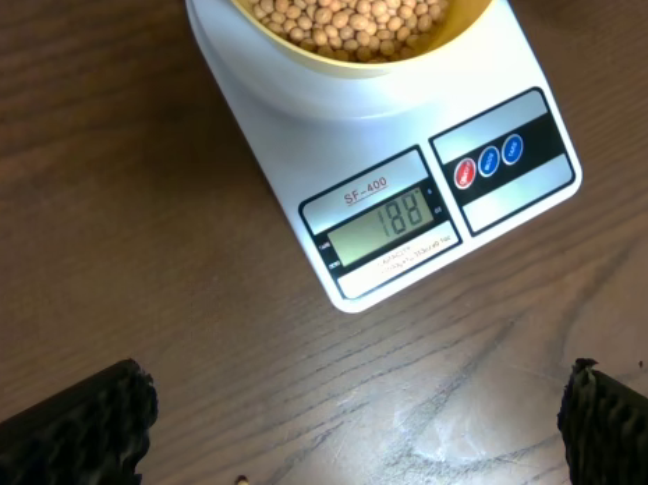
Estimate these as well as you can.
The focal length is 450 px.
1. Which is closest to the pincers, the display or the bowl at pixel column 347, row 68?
the bowl
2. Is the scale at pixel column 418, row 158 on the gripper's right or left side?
right
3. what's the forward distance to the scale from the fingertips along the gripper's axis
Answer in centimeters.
14.9 centimeters
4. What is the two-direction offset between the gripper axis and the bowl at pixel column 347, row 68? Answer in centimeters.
left: 0.6 centimeters, up: 5.4 centimeters
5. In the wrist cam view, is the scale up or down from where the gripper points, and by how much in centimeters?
up: 0.7 centimeters
